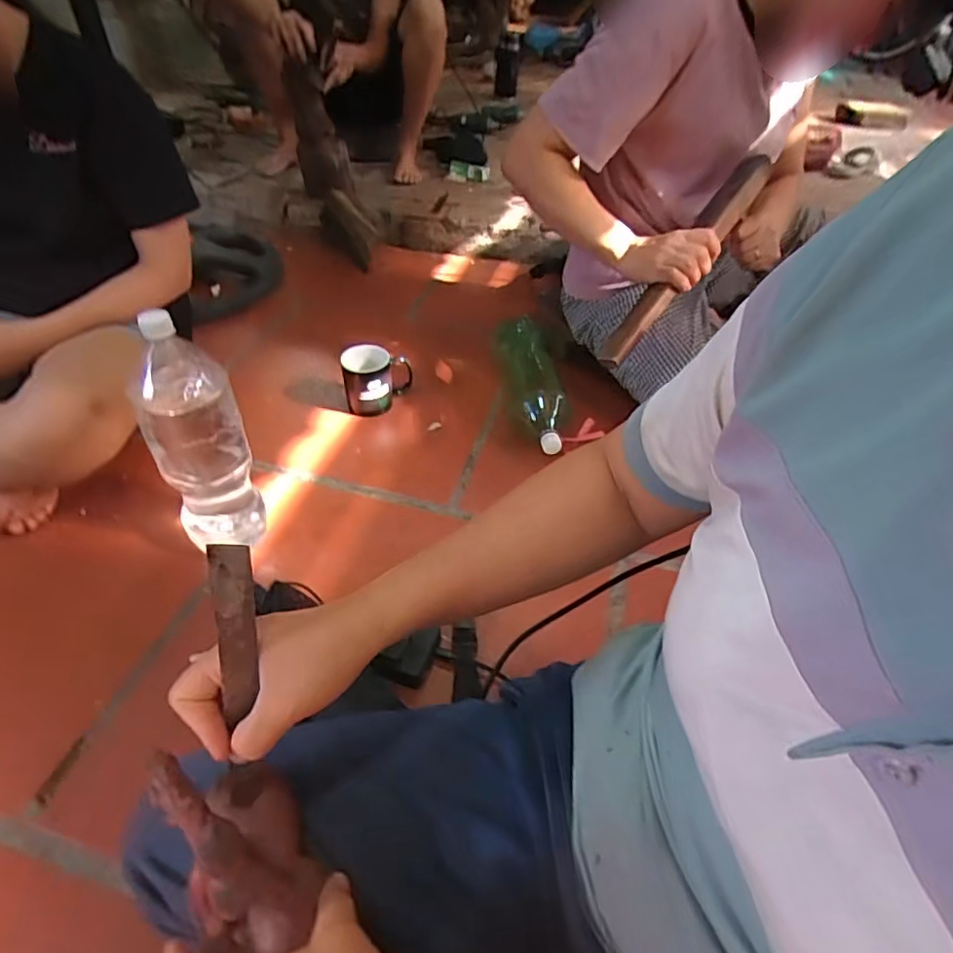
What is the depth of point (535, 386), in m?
0.918
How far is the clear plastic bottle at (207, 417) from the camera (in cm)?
68.1
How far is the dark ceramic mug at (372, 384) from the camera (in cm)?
97.8
